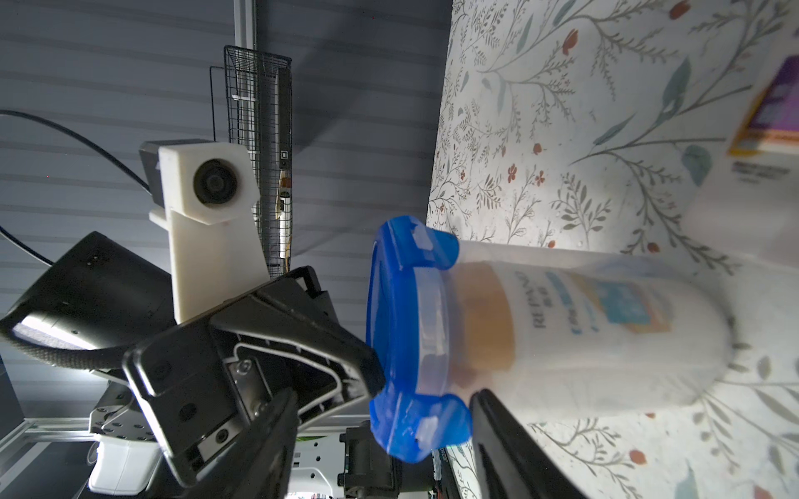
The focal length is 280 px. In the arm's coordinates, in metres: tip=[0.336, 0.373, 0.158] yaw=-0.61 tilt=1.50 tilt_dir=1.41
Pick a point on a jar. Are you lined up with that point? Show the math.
Jar: pixel (626, 385)
Where the gripper would land if lowered straight down: (388, 404)
Gap right in the image ≈ 0.000 m
Gap up in the image ≈ 0.009 m
Image right, in the arm's axes = (cos(yaw), sin(yaw)) = (cos(-0.61), sin(-0.61)) = (0.820, -0.573)
Image up, in the arm's axes = (-sin(yaw), cos(yaw)) = (0.573, 0.820)
Move = gap right · image right + gap up · image up = 0.000 · (0.820, -0.573) + 0.009 · (0.573, 0.820) = (0.005, 0.007) m
Goal = tip + move = (0.336, 0.373) + (0.005, 0.007) = (0.341, 0.380) m
Distance to move = √(0.005² + 0.007²) = 0.009 m
Lined up (within 0.02 m)? 0.009 < 0.02, so yes
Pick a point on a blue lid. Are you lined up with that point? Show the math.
Blue lid: pixel (406, 302)
Where the gripper would land if lowered straight down: (388, 404)
Gap right in the image ≈ 0.020 m
Gap up in the image ≈ 0.026 m
Image right, in the arm's axes = (cos(yaw), sin(yaw)) = (cos(-0.61), sin(-0.61)) = (0.820, -0.573)
Image up, in the arm's axes = (-sin(yaw), cos(yaw)) = (0.573, 0.820)
Move = gap right · image right + gap up · image up = 0.020 · (0.820, -0.573) + 0.026 · (0.573, 0.820) = (0.031, 0.010) m
Goal = tip + move = (0.336, 0.373) + (0.031, 0.010) = (0.367, 0.383) m
Distance to move = √(0.031² + 0.010²) = 0.033 m
Lined up (within 0.02 m)? 0.033 ≥ 0.02, so no
